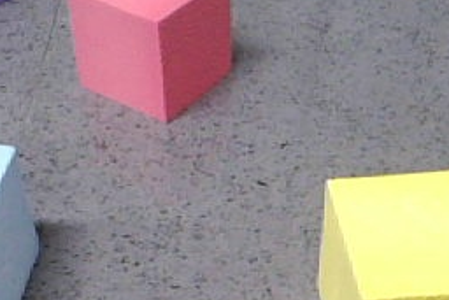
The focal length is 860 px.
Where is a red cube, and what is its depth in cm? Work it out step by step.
Location: (151, 11)
Edge pixels: (72, 32), (230, 32)
Apparent size = 230 - 72 = 158 px
Physical size: about 8.3 cm
Distance from the camera = focal length * physical size / apparent size = 860 * 8.3 / 158 = 45.2 cm
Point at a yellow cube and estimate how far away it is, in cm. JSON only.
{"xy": [428, 283], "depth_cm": 28.5}
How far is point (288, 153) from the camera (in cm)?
43.2
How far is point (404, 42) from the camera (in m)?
0.503
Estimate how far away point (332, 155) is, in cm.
43.0
